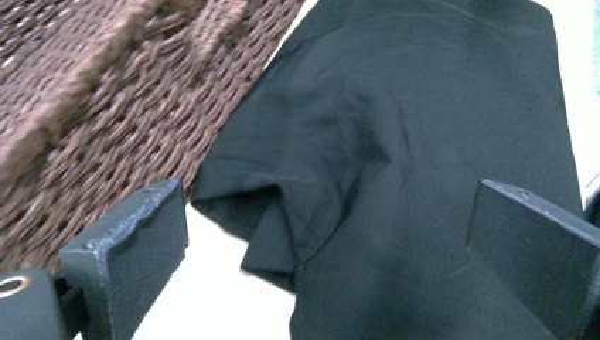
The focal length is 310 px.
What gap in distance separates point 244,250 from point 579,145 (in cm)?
23.8

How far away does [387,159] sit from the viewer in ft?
0.558

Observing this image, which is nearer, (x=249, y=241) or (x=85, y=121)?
(x=85, y=121)

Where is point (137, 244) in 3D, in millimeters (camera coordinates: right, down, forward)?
(-36, 16, 67)

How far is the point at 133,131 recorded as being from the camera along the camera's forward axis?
0.158 metres

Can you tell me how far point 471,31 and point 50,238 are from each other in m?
0.289

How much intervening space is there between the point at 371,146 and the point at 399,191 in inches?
1.24

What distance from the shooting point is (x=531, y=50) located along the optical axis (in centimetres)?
21.7

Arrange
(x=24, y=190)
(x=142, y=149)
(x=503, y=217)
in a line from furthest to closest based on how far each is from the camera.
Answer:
(x=142, y=149) > (x=24, y=190) > (x=503, y=217)

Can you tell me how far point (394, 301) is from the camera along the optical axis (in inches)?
5.72

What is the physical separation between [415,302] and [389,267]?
1.9 cm

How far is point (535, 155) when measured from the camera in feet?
0.584

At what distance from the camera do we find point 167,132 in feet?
0.603

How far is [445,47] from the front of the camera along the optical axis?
221 millimetres

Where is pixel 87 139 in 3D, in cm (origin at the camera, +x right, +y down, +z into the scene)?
(-9.4, -1.4, 13.5)

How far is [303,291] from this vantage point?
0.163 meters

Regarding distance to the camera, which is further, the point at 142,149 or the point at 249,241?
the point at 249,241

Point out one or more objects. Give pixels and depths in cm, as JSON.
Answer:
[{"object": "garment", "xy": [395, 176], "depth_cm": 16.6}, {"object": "basket wall", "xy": [91, 106], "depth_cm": 13.1}]
